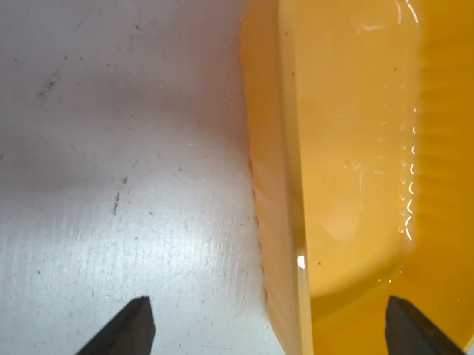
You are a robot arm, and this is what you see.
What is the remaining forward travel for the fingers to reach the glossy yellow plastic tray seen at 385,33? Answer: Approx. 0.144 metres.
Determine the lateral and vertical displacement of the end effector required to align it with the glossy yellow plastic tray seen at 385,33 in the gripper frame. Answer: Right: 0.079 metres, up: 0.066 metres.
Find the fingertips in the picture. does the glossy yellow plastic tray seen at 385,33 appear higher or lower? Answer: Higher.
